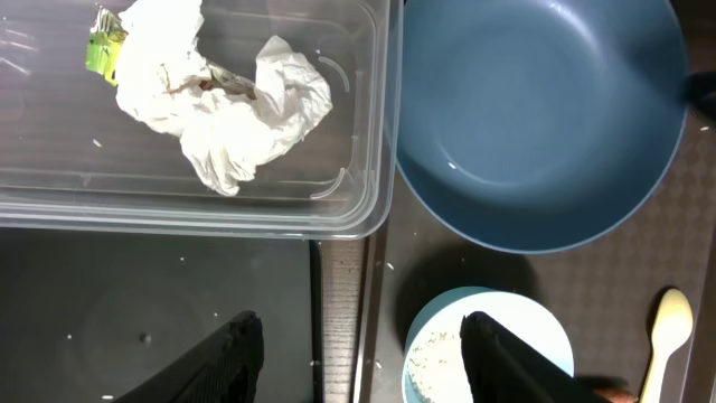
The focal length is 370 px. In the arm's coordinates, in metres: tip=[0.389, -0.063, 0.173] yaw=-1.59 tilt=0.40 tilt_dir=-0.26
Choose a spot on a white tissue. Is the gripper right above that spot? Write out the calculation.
White tissue: at (235, 130)
Spot straight below the gripper: (336, 230)
Offset right in the image ≈ -0.058 m
Offset up in the image ≈ 0.065 m
Image right, in the arm's axes = (cos(yaw), sin(yaw)) = (cos(-1.59), sin(-1.59)) = (-0.019, -1.000)
Image up, in the arm's axes = (-sin(yaw), cos(yaw)) = (1.000, -0.019)
Move = offset right · image right + offset up · image up = -0.058 · (-0.019, -1.000) + 0.065 · (1.000, -0.019) = (0.066, 0.057) m
New position = tip + move = (0.389, -0.063) + (0.066, 0.057) = (0.455, -0.006) m
Length of the move = √(0.066² + 0.057²) = 0.087 m
Lined up (within 0.02 m)? 0.087 ≥ 0.02, so no
